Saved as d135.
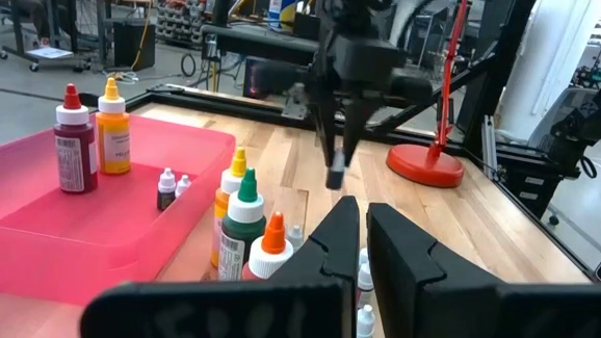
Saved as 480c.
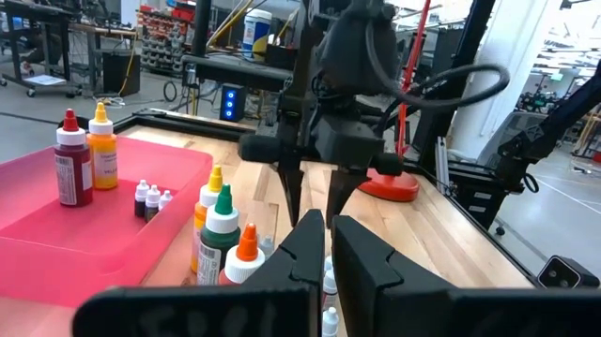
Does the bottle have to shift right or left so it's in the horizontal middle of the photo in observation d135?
Right.
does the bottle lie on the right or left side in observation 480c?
Left.
